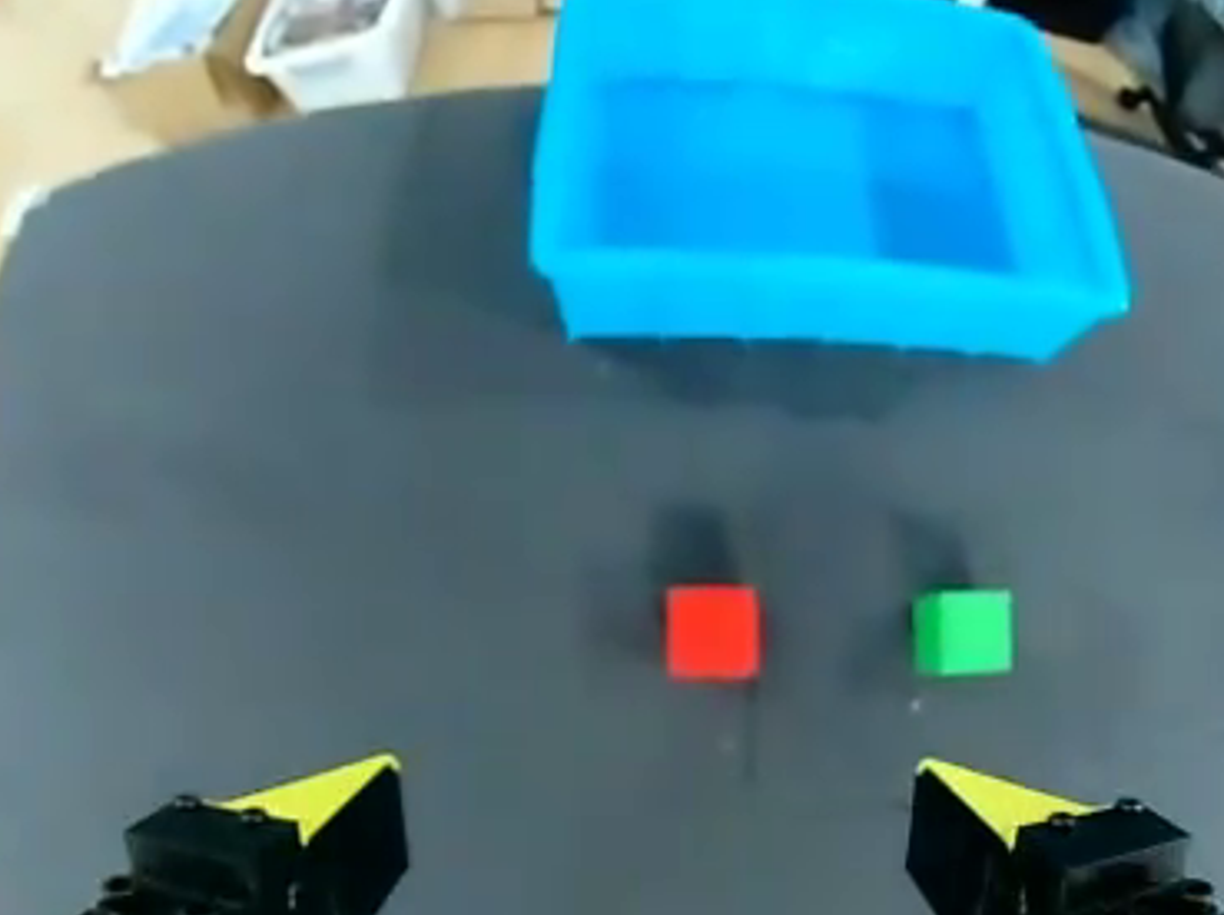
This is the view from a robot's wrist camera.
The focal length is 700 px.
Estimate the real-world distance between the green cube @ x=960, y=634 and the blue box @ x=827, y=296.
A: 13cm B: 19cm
A
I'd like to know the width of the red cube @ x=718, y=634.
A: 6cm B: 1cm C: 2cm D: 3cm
D
